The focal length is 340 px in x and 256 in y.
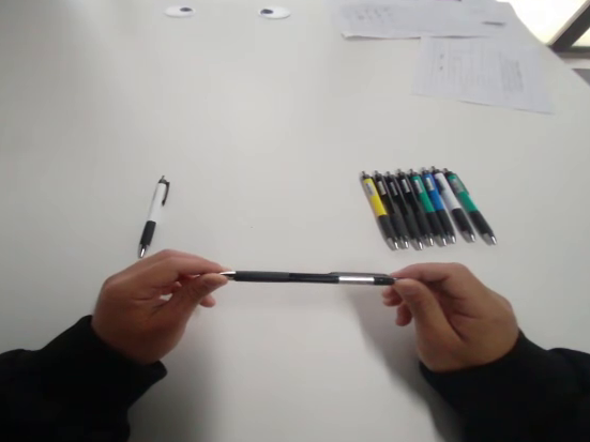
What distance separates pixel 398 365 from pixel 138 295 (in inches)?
9.13

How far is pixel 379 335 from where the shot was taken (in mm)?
308

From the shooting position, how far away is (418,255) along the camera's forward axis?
37.0 centimetres

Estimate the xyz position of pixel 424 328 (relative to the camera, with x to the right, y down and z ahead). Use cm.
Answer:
(9.2, 10.4, 25.1)

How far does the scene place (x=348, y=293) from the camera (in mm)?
330

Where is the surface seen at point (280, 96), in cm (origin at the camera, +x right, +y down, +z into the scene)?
(-2.7, -26.1, 55.5)

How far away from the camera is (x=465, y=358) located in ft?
0.782

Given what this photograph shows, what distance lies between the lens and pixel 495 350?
9.25 inches

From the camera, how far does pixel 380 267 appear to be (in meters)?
0.346

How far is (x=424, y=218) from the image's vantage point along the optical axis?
1.323 ft

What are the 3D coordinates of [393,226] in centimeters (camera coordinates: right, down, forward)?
(10.6, 1.0, 39.1)

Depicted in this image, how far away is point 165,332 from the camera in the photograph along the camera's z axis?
21.5 centimetres

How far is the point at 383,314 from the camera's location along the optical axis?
0.321 metres
